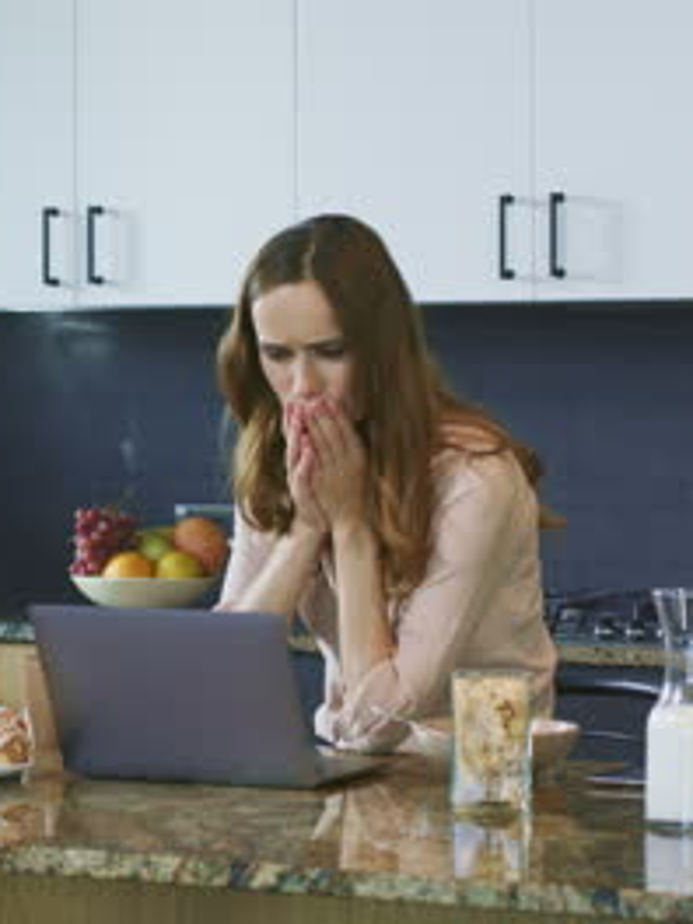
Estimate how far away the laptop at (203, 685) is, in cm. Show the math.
Edges: (58, 745), (376, 760)
True size ≈ 31.2 cm
Apparent size = √((376 − 58)² + (760 − 745)²) = 318 px
Focal length ≈ 2490 px
Distance = focal length × true size / apparent size = 2490 × 31.2 / 318 = 244.3 cm
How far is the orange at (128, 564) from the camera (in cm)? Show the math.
Edges: (103, 568), (155, 568)
True size ≈ 9.8 cm
Apparent size = 155 − 103 = 52 px
Distance = focal length × true size / apparent size = 2490 × 9.8 / 52 = 469.3 cm
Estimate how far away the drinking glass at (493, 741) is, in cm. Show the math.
Edges: (494, 669), (492, 814)
True size ≈ 13.1 cm
Apparent size = √((494 − 492)² + (814 − 669)²) = 145 px
Distance = focal length × true size / apparent size = 2490 × 13.1 / 145 = 225.0 cm
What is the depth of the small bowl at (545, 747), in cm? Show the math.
Edges: (401, 745), (574, 744)
True size ≈ 17.3 cm
Apparent size = √((574 − 401)² + (745 − 744)²) = 173 px
Distance = focal length × true size / apparent size = 2490 × 17.3 / 173 = 249.0 cm
